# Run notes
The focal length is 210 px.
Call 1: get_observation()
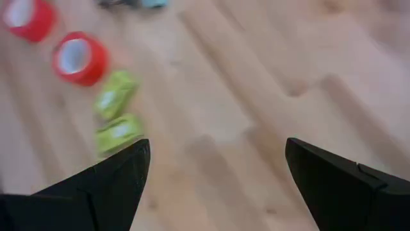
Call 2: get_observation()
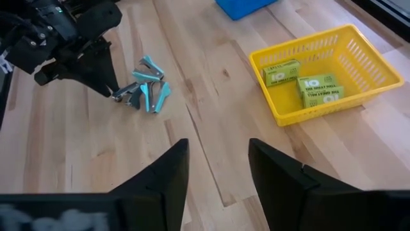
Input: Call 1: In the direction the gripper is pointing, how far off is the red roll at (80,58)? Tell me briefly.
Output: About 0.154 metres, forward only.
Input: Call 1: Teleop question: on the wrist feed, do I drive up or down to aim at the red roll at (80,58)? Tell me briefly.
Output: Nudge it up.
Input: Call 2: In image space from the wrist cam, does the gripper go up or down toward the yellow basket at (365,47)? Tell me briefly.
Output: Camera frame says up.
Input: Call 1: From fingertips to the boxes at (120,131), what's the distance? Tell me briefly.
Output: About 0.158 metres.
